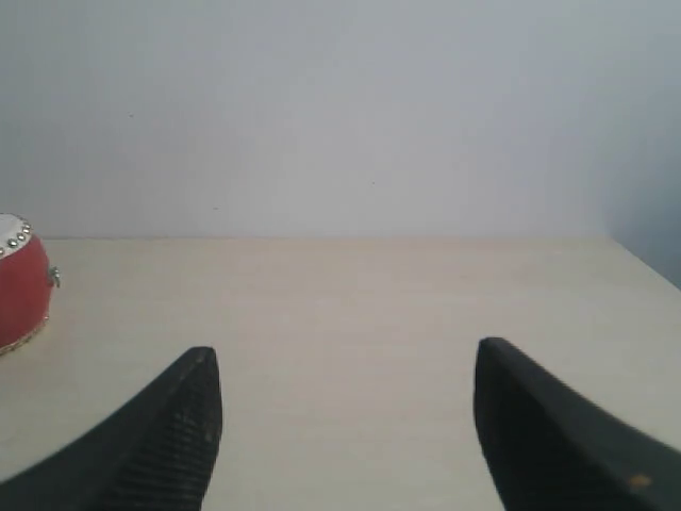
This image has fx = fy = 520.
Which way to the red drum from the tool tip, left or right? left
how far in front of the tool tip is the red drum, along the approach 316 mm
